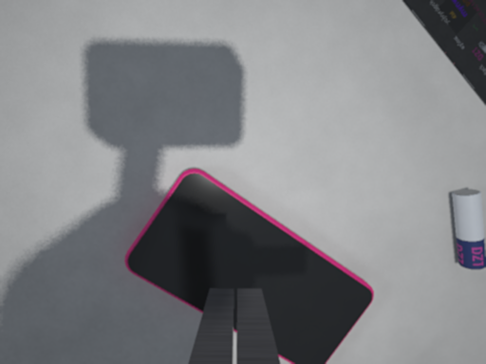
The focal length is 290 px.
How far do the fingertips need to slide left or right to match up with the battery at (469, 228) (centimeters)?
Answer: 14.4 centimeters right or so.
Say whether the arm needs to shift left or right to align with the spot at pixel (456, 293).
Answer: right
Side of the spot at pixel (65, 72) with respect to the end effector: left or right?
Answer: The answer is left.
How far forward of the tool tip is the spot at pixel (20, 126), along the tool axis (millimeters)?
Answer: Around 83 millimeters forward.
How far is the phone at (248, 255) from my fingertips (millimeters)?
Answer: About 82 millimeters from the phone at (248, 255).
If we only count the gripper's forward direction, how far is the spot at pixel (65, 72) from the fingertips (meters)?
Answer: I'd say 0.091 meters.
